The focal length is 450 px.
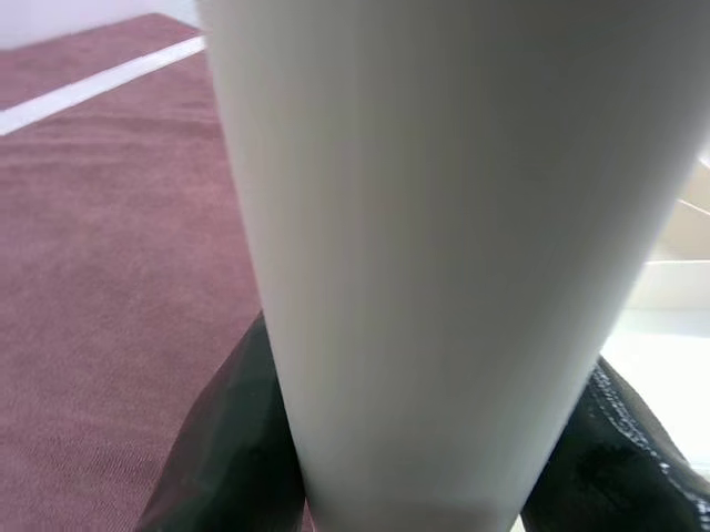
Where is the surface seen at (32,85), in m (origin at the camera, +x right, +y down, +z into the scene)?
(-0.282, -0.153, 0.387)

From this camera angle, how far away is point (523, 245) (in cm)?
4.9

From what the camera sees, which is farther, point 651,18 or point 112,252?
point 112,252

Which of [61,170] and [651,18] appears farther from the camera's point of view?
[61,170]

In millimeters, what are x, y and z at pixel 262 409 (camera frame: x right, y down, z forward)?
(-13, 20, 61)

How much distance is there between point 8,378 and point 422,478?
233 mm

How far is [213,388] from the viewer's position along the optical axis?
6.6 cm

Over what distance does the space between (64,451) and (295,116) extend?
0.21 meters

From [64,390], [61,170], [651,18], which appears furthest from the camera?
[61,170]

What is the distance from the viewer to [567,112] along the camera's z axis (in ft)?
0.14

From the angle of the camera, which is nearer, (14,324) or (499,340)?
(499,340)

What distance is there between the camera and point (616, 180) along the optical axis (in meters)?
0.05

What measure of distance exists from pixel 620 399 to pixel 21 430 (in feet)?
0.77

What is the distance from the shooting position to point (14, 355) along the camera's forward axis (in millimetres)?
221

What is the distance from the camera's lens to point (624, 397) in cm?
6.4

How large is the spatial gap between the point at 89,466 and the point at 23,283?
12.2 centimetres

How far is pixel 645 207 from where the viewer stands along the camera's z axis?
49 mm

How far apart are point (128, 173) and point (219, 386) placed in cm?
34.7

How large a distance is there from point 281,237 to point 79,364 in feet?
0.73

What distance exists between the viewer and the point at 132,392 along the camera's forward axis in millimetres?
222

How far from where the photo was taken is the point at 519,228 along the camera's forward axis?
0.05m

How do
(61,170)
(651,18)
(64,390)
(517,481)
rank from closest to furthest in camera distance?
1. (651,18)
2. (517,481)
3. (64,390)
4. (61,170)

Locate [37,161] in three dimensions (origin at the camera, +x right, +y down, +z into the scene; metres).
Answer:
(-0.246, -0.078, 0.340)
